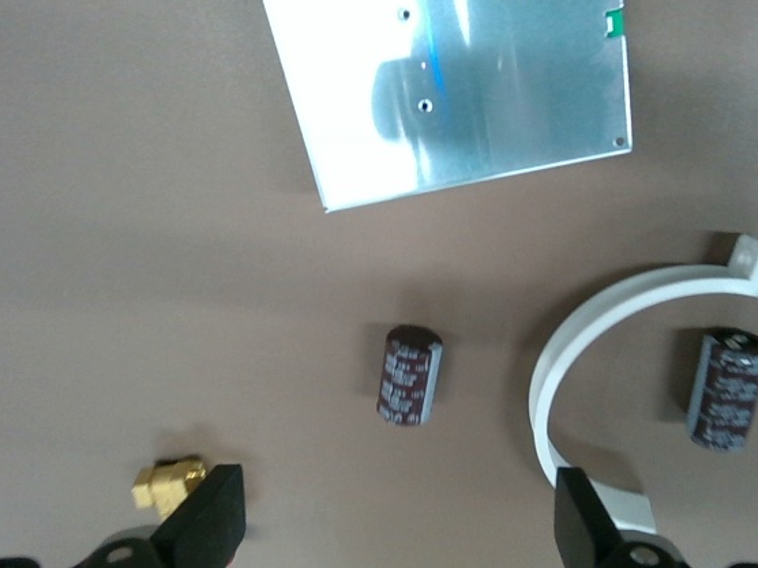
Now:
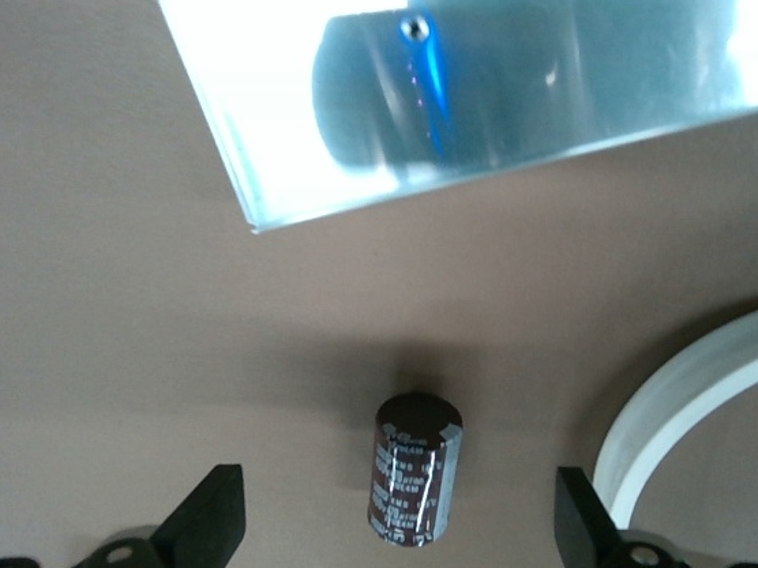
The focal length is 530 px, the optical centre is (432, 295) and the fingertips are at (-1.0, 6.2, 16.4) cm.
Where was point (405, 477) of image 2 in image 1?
[404, 375]
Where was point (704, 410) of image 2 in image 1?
[595, 335]
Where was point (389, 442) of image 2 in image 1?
[395, 351]
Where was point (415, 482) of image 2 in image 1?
[410, 378]
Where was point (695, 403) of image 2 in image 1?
[590, 330]
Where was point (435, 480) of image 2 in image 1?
[424, 378]
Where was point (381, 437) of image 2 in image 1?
[389, 348]
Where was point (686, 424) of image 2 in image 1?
[582, 344]
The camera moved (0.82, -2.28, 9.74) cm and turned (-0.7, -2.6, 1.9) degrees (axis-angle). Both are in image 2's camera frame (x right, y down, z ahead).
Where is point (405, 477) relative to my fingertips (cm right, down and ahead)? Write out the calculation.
Same point in image 1: (404, 375)
Lens distortion: small
With the camera's turn undone = (404, 375) rotated by (0.7, 2.6, -1.9) degrees = (431, 369)
Shift in y = 369 − 477 = -108 px
Pixels from centre = 369 − 295 = 74 px
Depth = (focal length × move down − pixels from centre × move ahead) / shift = (530 × (-2.28) − 74 × 9.74) / (-108) = (-1208.4 − 720.76) / (-108) = -1929.16 / (-108) = 17.9 cm
Right of the camera = (x − centre x) × depth / focal length = (405 − 432) × 17.9 / 530 = -0.9 cm
Down from the camera = (y − centre y) × depth / focal length = (477 − 295) × 17.9 / 530 = 6.1 cm
From the fingertips = (right, down, depth) − fingertips = (-0.9, 6.1, 17.9) − (-1.0, 6.2, 16.4) = (0.1, -0.1, 1.5) cm
Between the fingers? maybe
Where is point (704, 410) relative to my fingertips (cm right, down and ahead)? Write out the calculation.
Same point in image 1: (595, 335)
Lens distortion: small
With the camera's turn undone = (595, 335) rotated by (0.7, 2.6, -1.9) degrees = (623, 323)
Shift in y = 323 − 410 = -87 px
Pixels from centre = 323 − 295 = 28 px
Depth = (focal length × move down − pixels from centre × move ahead) / shift = (530 × (-2.28) − 28 × 9.74) / (-87) = (-1208.4 − 272.72) / (-87) = -1481.12 / (-87) = 17.0 cm
Right of the camera = (x − centre x) × depth / focal length = (704 − 432) × 17.0 / 530 = 8.7 cm
Down from the camera = (y − centre y) × depth / focal length = (410 − 295) × 17.0 / 530 = 3.7 cm
From the fingertips = (right, down, depth) − fingertips = (8.7, 3.7, 17.0) − (-1.0, 6.2, 16.4) = (9.7, -2.5, 0.6) cm
Between the fingers? no
